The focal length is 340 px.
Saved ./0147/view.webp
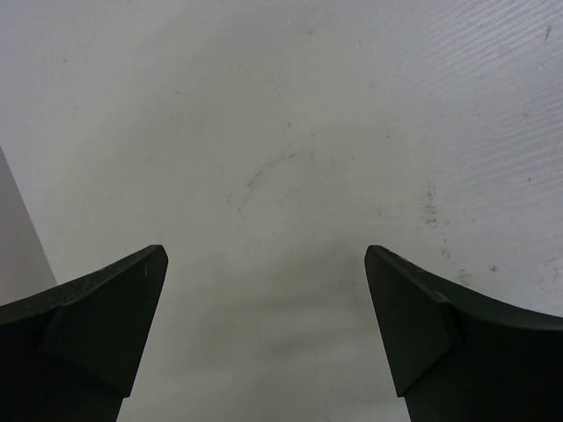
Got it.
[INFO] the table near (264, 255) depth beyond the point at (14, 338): 13.1 centimeters.
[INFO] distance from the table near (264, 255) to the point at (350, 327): 6.2 centimeters.
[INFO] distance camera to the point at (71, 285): 9.9 centimeters.
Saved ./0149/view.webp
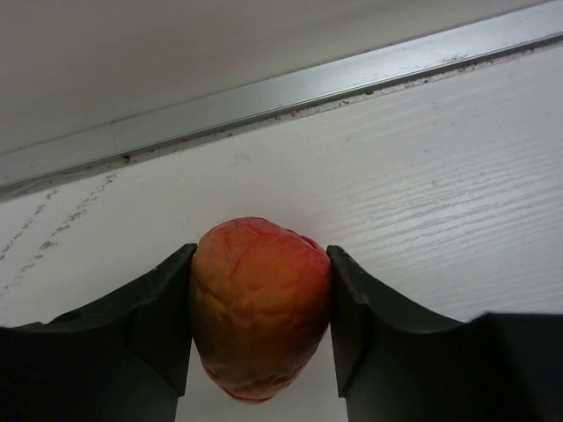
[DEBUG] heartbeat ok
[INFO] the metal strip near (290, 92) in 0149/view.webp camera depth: 18.6 centimeters.
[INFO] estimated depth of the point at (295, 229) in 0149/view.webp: 17.7 centimeters.
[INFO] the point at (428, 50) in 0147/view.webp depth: 15.0 centimeters.
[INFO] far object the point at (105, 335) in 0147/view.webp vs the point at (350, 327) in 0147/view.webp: The point at (350, 327) in 0147/view.webp.
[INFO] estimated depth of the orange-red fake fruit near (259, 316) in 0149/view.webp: 10.7 centimeters.
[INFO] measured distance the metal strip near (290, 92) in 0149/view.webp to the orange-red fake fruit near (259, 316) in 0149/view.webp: 12.7 centimeters.
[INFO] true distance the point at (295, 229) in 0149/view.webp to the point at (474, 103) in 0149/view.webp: 11.3 centimeters.
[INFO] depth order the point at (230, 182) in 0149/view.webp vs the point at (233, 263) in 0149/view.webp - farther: The point at (230, 182) in 0149/view.webp.
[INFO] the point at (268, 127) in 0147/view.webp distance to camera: 18.3 centimeters.
